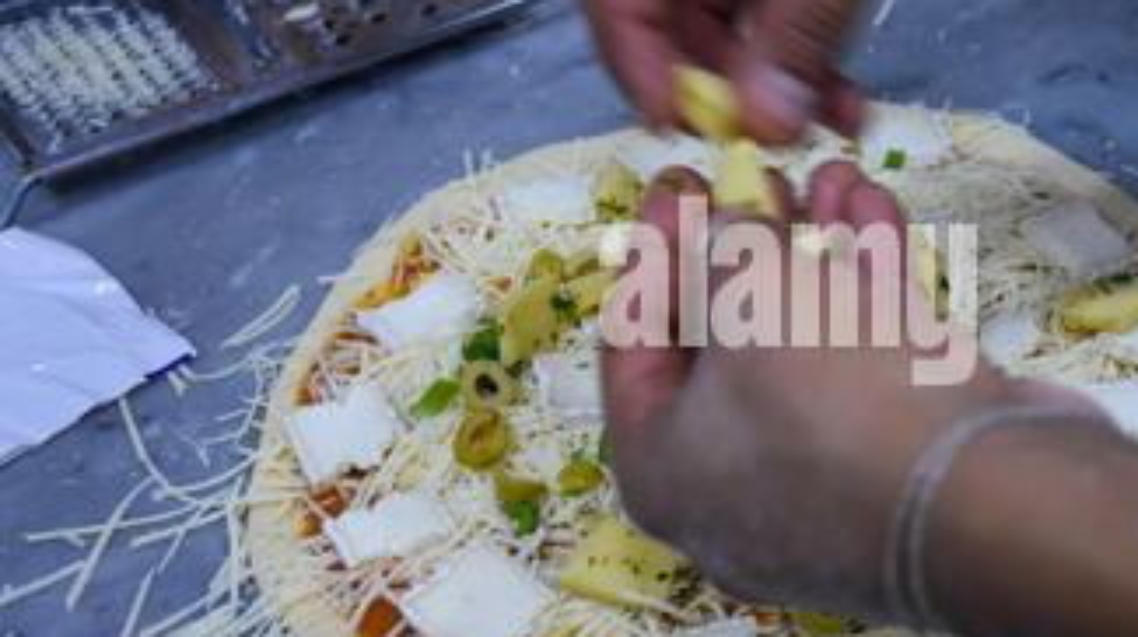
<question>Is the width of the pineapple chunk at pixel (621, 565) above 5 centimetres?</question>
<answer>no</answer>
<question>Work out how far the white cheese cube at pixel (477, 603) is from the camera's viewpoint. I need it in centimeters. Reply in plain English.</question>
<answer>Roughly 80.8 centimetres.</answer>
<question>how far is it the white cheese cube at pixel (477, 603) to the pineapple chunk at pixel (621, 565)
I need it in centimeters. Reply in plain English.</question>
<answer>~4.8 centimetres</answer>
